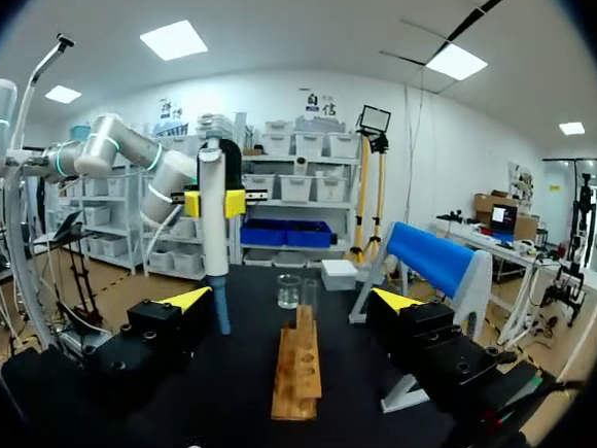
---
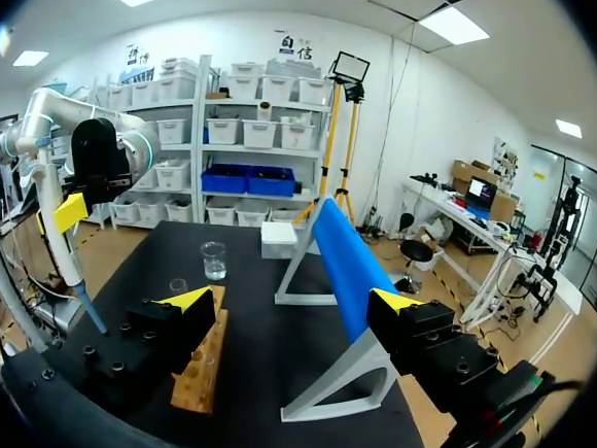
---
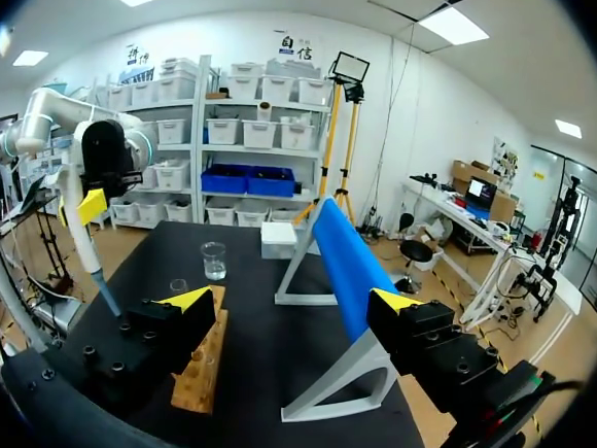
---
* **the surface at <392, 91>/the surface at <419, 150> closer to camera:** The surface at <392, 91>.
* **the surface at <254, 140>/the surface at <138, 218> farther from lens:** The surface at <138, 218>.
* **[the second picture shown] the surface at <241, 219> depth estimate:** 2.02 m.
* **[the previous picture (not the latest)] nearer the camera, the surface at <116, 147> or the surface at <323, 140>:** The surface at <116, 147>.
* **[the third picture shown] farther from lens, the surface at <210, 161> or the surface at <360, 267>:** The surface at <210, 161>.
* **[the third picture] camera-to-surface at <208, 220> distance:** 2.10 m.
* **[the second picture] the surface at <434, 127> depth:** 2.35 m.
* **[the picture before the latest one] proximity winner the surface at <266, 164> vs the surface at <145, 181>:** The surface at <145, 181>.
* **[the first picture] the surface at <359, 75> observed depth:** 2.27 m.
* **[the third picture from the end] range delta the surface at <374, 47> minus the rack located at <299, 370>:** 1.36 m.
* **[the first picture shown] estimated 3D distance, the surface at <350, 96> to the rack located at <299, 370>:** 2.81 m.
